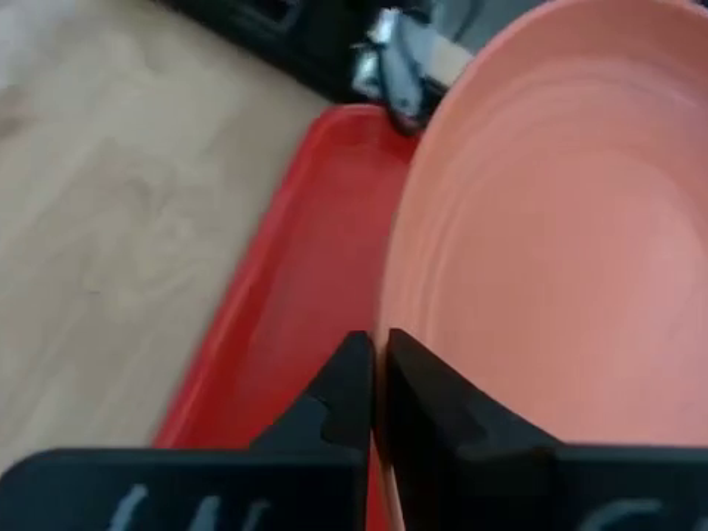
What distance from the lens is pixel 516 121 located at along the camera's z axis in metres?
0.147

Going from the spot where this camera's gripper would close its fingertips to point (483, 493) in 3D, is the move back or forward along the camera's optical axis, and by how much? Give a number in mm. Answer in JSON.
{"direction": "back", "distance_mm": 60}

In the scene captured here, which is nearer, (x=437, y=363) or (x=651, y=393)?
(x=437, y=363)

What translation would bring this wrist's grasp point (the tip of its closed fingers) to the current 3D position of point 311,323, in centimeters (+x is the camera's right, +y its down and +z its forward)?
(-2.5, 1.1, 13.6)

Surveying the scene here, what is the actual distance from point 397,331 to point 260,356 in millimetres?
133

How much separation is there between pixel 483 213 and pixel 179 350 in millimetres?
145

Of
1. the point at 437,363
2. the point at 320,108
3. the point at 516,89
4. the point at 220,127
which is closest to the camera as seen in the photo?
the point at 437,363

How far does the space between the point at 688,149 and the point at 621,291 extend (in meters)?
0.056

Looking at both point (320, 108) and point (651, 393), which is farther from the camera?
point (320, 108)

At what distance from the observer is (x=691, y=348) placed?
0.166 meters

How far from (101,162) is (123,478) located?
243 mm

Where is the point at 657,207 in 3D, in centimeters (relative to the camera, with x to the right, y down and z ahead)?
(10.2, -2.0, 16.7)

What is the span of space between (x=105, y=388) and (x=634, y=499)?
0.199 m

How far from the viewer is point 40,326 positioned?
18.9 cm

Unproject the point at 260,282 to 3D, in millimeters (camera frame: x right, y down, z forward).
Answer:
(-45, 8, 227)

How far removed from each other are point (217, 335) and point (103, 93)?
0.162 metres

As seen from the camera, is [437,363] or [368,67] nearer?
[437,363]

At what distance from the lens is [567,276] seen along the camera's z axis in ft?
0.504

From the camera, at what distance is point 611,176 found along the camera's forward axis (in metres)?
0.162

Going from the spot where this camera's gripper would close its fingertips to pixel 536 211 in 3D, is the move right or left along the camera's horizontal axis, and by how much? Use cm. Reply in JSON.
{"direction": "right", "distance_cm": 5.3}

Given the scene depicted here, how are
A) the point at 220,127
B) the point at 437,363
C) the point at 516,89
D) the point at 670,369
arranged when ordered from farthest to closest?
the point at 220,127
the point at 670,369
the point at 516,89
the point at 437,363

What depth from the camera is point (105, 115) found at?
253 millimetres

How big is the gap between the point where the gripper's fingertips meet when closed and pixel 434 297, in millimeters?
33

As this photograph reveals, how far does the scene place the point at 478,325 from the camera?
0.141 meters

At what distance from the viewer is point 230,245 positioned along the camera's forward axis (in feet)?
0.820

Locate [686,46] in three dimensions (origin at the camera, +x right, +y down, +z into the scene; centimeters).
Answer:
(10.5, -7.0, 15.8)

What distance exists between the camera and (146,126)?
262 mm
